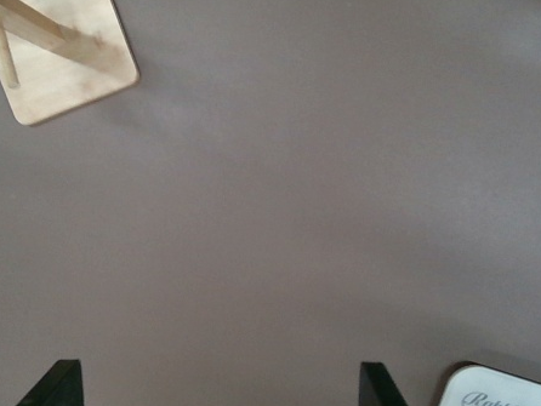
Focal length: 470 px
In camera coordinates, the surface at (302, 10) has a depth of 55 cm.
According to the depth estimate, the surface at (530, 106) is 56 cm from the camera.
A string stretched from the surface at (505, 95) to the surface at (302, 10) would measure 25 cm.
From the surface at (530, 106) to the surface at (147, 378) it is 57 cm.
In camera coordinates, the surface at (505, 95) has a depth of 55 cm.
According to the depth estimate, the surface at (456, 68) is 55 cm from the camera.
